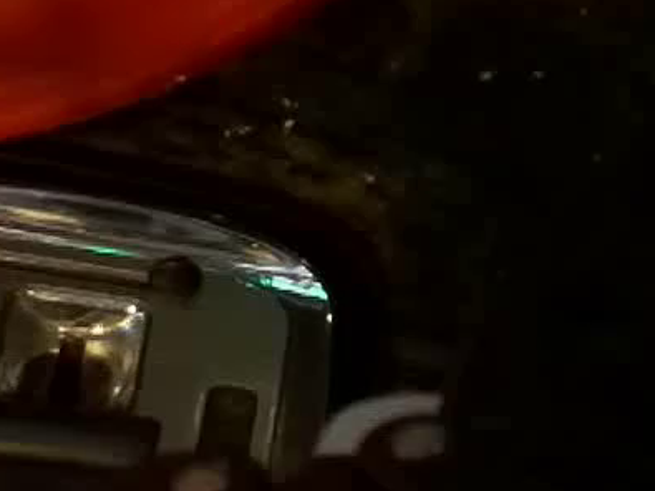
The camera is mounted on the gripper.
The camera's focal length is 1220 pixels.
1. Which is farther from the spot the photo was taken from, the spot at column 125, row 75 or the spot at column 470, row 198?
the spot at column 470, row 198
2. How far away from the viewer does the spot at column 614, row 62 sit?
37.8 centimetres
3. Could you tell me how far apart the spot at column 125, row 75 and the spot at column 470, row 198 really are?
16.6 centimetres
